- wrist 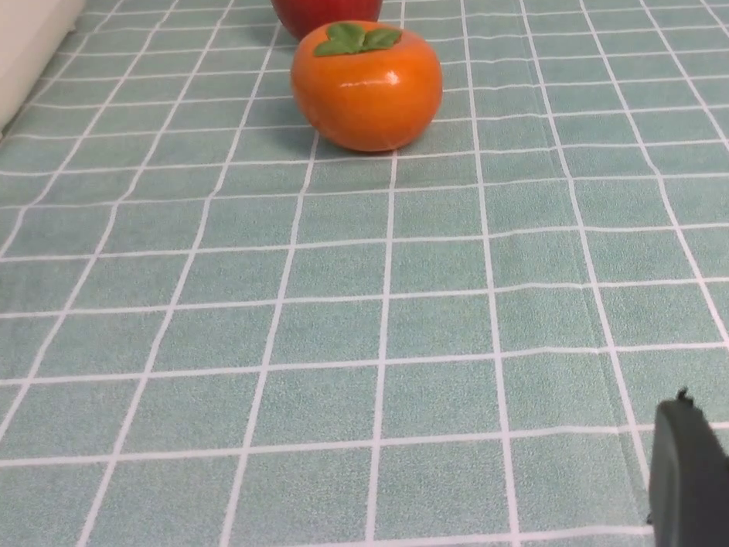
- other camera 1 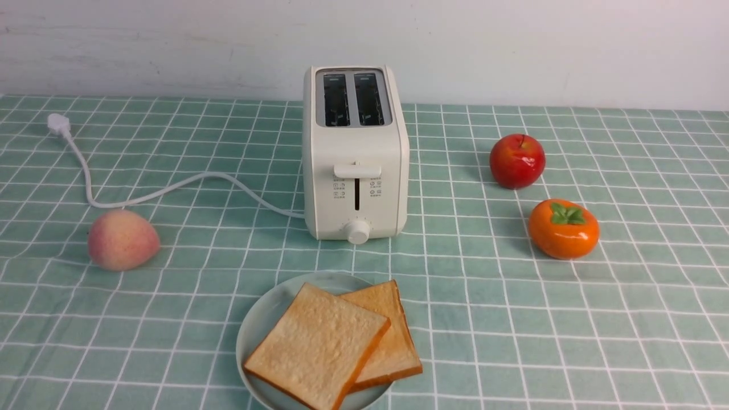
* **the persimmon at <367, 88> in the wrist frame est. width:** 89 mm
